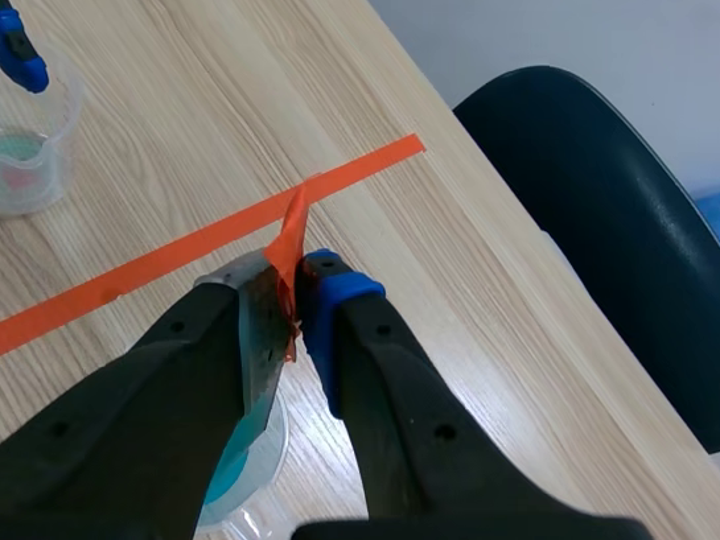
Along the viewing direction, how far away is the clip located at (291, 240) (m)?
I'd estimate 0.124 meters.
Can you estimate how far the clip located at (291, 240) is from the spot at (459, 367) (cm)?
Roughly 33.2 centimeters.
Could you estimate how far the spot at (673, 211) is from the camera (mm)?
It's roughly 520 millimeters from the lens.
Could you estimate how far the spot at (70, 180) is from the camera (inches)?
It's roughly 13.2 inches from the lens.
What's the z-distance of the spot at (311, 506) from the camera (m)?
About 0.343 meters from the camera.
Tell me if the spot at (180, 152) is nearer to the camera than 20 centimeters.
no
